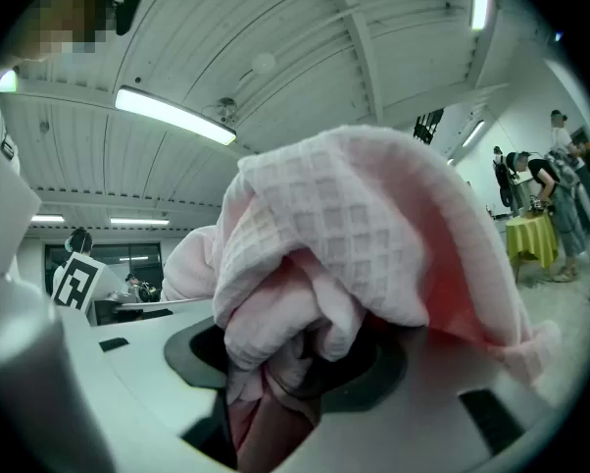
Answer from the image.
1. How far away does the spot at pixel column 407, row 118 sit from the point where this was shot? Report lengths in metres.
About 1.587 metres
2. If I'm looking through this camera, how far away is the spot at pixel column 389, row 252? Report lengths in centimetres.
About 5.9 centimetres
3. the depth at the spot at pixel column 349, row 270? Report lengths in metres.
About 0.060 metres
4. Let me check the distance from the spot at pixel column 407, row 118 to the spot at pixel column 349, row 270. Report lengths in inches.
About 114.7 inches
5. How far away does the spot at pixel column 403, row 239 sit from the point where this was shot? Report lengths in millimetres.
About 59 millimetres
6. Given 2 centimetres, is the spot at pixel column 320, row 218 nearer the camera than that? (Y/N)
N
